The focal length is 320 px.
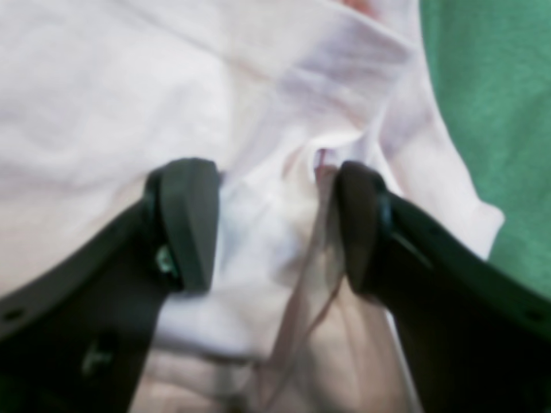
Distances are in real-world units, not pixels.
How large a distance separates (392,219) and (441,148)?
47mm

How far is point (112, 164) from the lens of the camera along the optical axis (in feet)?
0.363

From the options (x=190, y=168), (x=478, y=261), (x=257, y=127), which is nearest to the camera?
(x=478, y=261)

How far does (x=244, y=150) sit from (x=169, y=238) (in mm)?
41

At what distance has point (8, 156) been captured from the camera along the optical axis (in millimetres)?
110

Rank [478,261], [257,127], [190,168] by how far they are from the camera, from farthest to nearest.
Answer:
1. [257,127]
2. [190,168]
3. [478,261]

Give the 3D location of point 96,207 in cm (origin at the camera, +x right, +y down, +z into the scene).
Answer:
(-6.3, 0.1, 11.2)

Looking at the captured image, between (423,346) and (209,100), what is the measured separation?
0.323 feet

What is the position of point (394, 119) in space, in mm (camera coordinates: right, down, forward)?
(40, -29, 105)

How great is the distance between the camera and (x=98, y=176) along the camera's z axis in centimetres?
11.1

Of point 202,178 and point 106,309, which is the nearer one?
point 106,309

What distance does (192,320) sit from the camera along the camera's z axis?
10.0 centimetres

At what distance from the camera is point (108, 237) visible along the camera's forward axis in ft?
0.251

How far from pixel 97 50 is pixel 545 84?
6.43 inches

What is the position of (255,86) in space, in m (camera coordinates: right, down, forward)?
(-0.007, -0.041, 0.108)

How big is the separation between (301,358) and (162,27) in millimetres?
124

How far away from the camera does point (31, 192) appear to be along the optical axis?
0.365 ft

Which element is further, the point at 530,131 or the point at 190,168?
the point at 530,131

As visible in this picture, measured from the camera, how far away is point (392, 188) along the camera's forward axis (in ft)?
0.341

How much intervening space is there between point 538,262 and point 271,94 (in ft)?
0.371

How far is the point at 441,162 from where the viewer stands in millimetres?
107

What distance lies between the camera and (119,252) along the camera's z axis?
73 millimetres

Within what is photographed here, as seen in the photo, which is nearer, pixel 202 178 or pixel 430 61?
pixel 202 178
